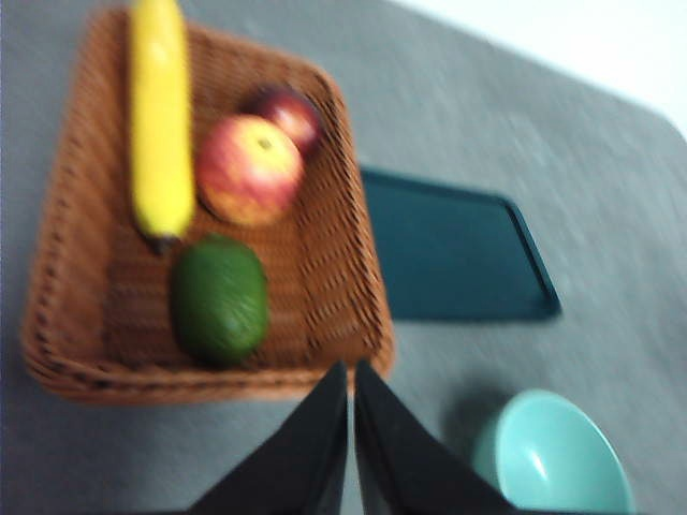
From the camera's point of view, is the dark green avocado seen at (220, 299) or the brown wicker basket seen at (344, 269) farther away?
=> the brown wicker basket
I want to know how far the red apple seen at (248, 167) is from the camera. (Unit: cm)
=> ~31.5 centimetres
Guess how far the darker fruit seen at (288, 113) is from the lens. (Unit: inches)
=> ~14.1 inches
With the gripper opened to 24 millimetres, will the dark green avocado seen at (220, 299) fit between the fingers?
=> no
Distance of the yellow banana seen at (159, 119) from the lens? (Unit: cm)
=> ~32.1 centimetres
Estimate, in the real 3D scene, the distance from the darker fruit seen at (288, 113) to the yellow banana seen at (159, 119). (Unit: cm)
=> ~8.9 centimetres
